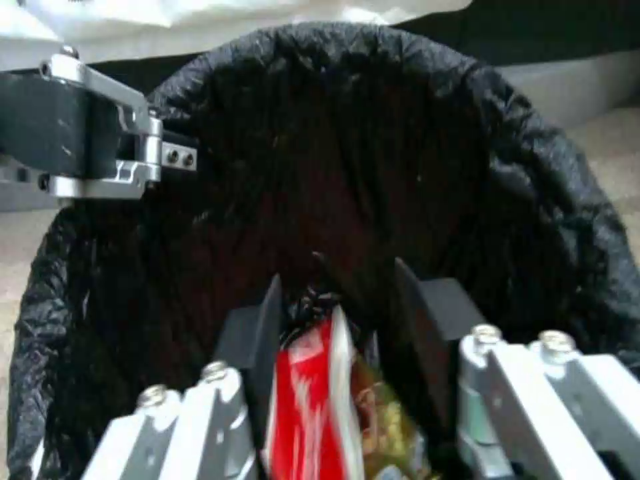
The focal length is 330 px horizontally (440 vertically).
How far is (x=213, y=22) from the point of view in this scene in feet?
1.358

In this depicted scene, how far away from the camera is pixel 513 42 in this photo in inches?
22.07

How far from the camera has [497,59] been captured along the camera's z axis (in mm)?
577

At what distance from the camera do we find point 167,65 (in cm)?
43.3
